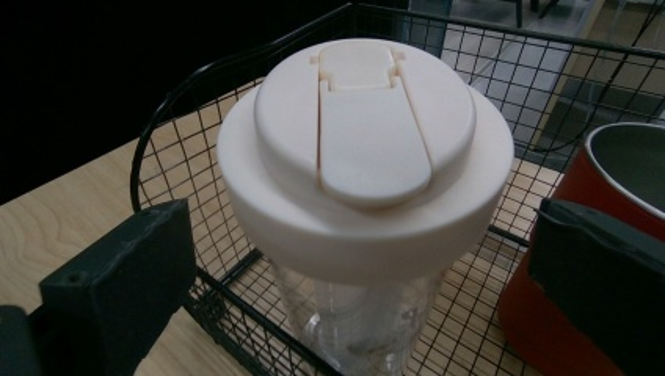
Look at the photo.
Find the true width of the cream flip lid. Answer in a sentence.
I'd say 7.3 cm.

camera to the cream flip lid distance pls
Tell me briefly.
Roughly 7.8 cm from the viewpoint.

